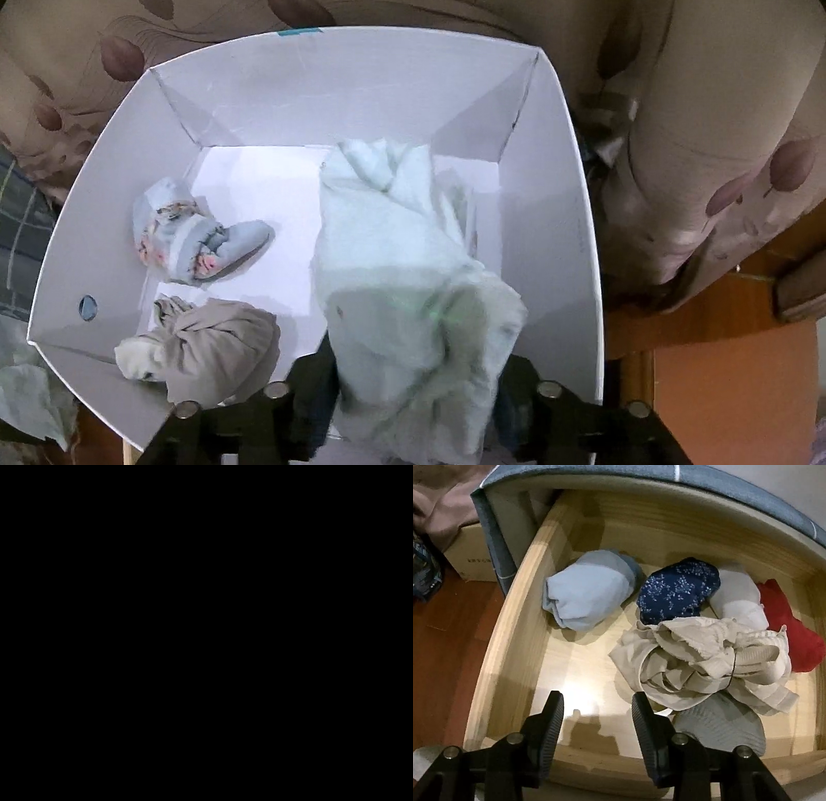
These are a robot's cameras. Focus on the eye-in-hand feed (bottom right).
Please verify whether the lens is less than 9 centimetres from the point at (621, 714). Nope.
Work out how far the point at (436, 731) is from the camera's viewpoint. Answer in centimeters. 40.2 centimetres.
Compare the depth of the point at (681, 628) and the point at (533, 678). Which is farther? The point at (533, 678).
How far into the scene is the wooden drawer seen at (515, 641), counting from the camera? Answer in centimeters. 14.1 centimetres.
